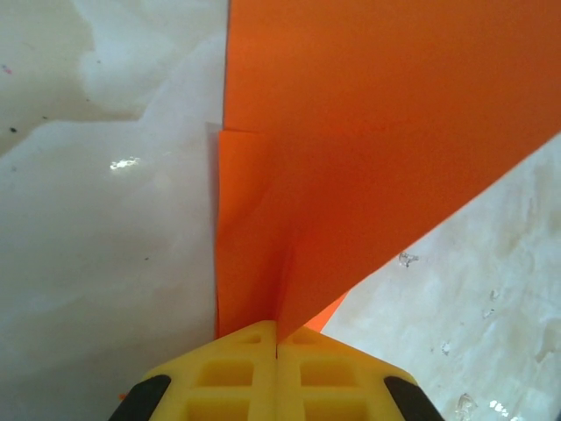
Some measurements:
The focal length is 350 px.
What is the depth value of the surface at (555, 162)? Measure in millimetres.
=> 207 mm
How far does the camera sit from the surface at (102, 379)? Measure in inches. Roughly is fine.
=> 3 in
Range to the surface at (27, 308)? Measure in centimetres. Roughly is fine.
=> 6 cm
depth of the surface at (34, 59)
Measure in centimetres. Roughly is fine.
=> 6 cm
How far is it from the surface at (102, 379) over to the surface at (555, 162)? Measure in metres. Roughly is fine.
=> 0.26 m
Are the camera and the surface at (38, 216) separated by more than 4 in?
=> nope
